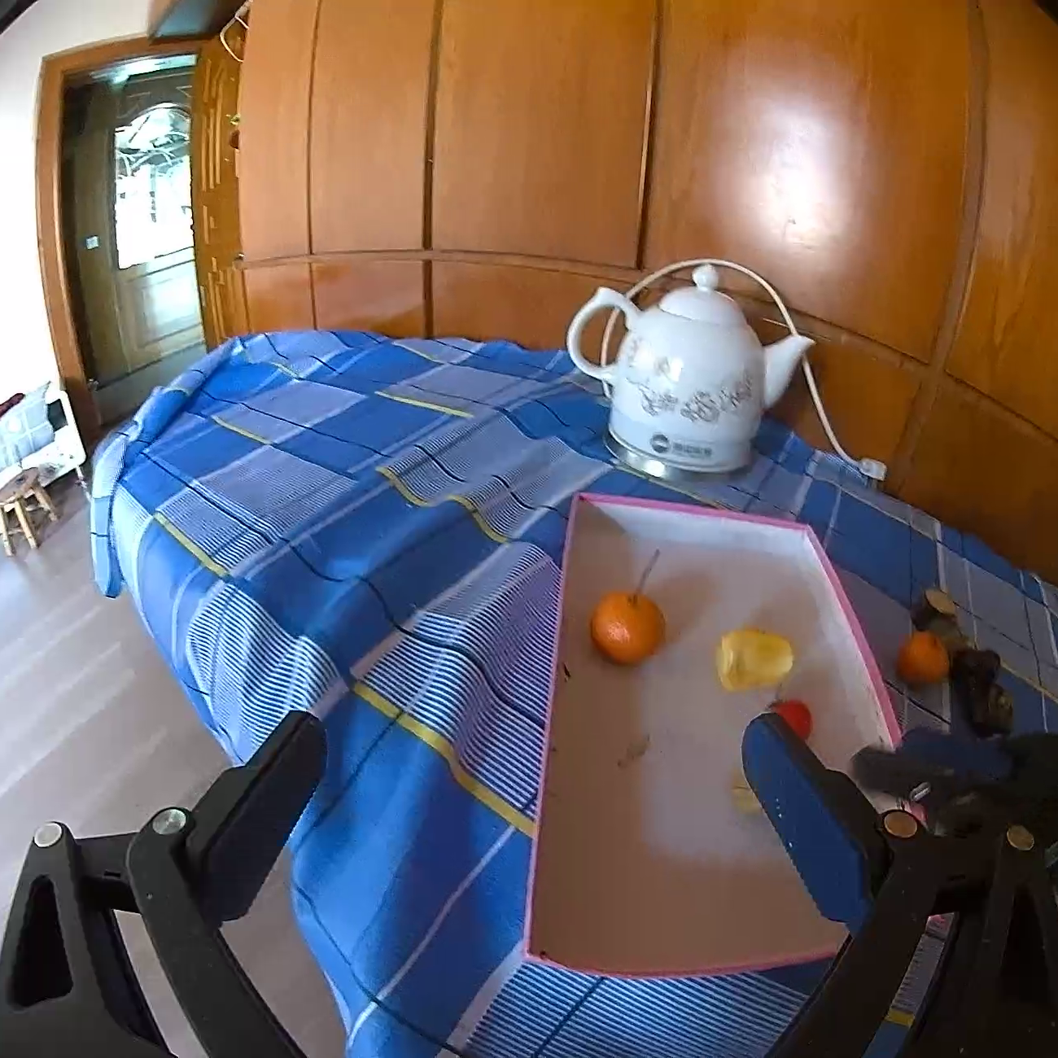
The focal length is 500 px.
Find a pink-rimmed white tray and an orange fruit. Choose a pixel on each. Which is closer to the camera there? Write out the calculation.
Pink-rimmed white tray: pixel (652, 876), depth ~ 18.4 cm
Orange fruit: pixel (625, 622), depth ~ 26.2 cm
Comparison: 18.4 < 26.2
Answer: pink-rimmed white tray
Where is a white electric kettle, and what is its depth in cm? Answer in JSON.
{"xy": [692, 380], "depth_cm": 39.5}
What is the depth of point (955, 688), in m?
0.269
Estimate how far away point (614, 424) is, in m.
0.481
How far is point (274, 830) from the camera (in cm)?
7.5
